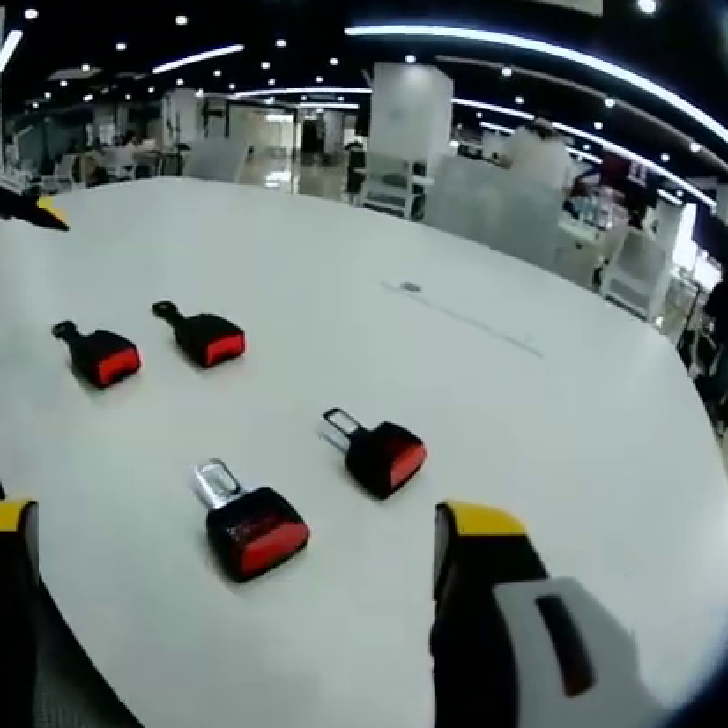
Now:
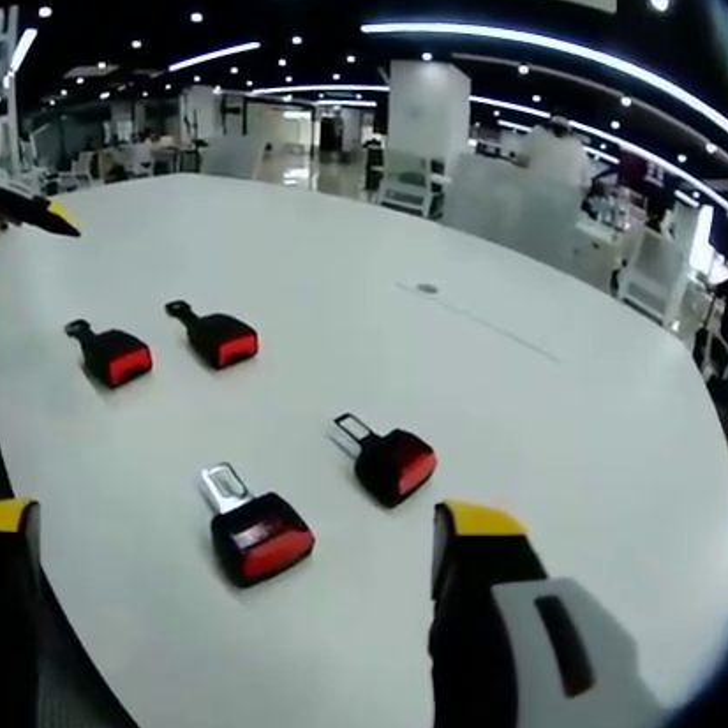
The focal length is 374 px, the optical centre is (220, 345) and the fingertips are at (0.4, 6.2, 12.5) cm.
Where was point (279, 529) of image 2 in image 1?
[274, 523]
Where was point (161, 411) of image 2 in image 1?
[150, 410]
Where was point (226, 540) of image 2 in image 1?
[222, 535]
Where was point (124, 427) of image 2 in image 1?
[113, 426]
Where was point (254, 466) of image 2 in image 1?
[245, 462]
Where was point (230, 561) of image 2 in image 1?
[226, 556]
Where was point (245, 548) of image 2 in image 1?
[241, 543]
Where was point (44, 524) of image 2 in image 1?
[42, 524]
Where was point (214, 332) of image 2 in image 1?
[201, 331]
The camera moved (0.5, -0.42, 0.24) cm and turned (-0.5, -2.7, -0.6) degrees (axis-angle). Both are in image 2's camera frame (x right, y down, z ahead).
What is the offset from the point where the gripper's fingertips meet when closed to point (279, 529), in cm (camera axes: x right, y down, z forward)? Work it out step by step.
Same point in image 1: (274, 523)
Lens distortion: too large to triangulate
Depth ~ 19.1 cm
Right of the camera ~ 3.3 cm
Down from the camera ~ 10.4 cm
Offset = (right, down, depth) - fingertips = (3.3, 10.4, 19.1) - (0.4, 6.2, 12.5) = (2.9, 4.2, 6.6) cm
Between the fingers? no
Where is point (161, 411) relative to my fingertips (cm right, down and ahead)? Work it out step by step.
Same point in image 1: (150, 410)
Lens distortion: small
Corrected for the turn = (150, 410) rotated by (0.5, 2.7, 0.6) degrees = (168, 406)
Parallax in x = 168 - 161 = 7 px, too small to triangulate
Depth ~ 31.6 cm
Right of the camera ~ -5.1 cm
Down from the camera ~ 5.7 cm
Offset = (right, down, depth) - fingertips = (-5.1, 5.7, 31.6) - (0.4, 6.2, 12.5) = (-5.5, -0.5, 19.1) cm
Between the fingers? no
